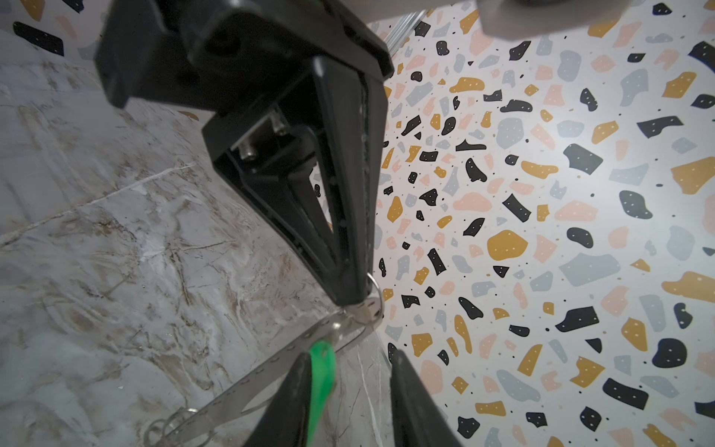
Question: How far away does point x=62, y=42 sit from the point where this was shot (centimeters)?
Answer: 46.1cm, roughly.

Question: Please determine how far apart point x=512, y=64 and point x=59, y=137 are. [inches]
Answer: Estimated: 31.4in.

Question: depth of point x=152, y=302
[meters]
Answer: The depth is 0.300m.

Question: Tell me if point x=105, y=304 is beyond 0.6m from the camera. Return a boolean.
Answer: false

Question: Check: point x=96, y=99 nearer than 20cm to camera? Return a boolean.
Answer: false

